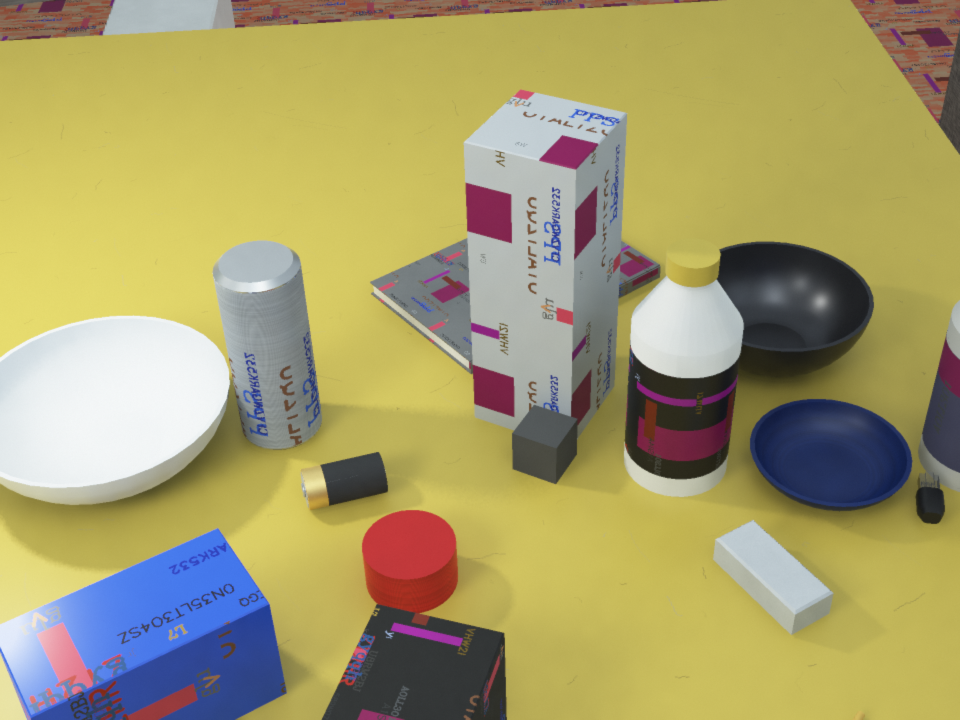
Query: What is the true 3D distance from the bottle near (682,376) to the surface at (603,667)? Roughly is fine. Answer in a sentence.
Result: I get 0.17 metres.
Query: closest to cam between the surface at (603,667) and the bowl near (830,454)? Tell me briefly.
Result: Closer: the surface at (603,667)
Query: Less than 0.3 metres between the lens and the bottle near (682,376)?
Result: no
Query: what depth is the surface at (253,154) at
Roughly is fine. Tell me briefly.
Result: Roughly 1.16 metres from the viewpoint.
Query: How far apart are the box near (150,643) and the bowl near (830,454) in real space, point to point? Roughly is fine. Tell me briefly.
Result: roughly 0.44 metres
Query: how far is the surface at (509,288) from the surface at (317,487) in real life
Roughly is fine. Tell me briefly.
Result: About 0.17 metres.
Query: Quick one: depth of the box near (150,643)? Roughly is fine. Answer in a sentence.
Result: The camera is 0.64 metres from the box near (150,643).
